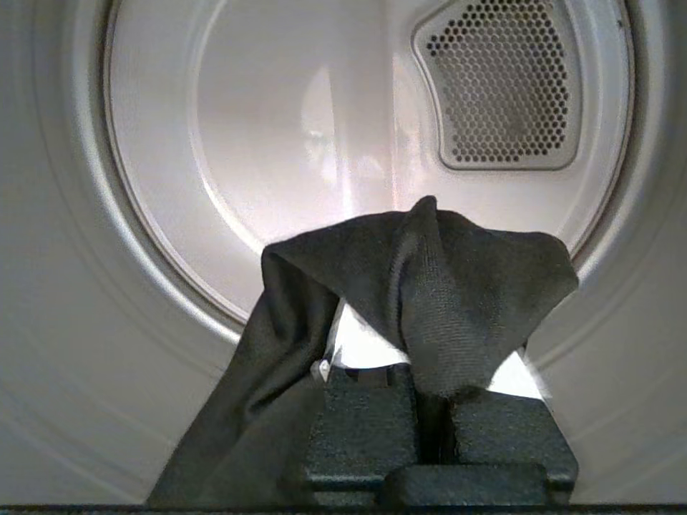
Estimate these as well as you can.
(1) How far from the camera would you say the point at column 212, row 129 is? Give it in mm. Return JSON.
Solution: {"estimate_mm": 504}
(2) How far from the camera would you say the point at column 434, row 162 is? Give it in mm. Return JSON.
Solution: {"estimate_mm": 488}
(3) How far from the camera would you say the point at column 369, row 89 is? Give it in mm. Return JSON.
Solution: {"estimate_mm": 478}
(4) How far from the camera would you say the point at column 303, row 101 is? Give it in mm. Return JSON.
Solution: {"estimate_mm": 491}
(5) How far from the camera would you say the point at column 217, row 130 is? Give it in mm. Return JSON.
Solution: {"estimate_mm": 504}
